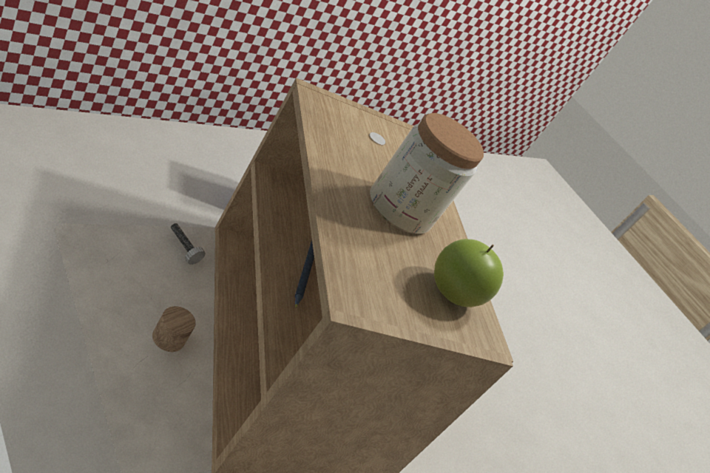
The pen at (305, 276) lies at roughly 84.2cm from the camera.
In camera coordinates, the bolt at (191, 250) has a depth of 97.5cm.
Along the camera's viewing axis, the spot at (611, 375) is 135.4cm out.
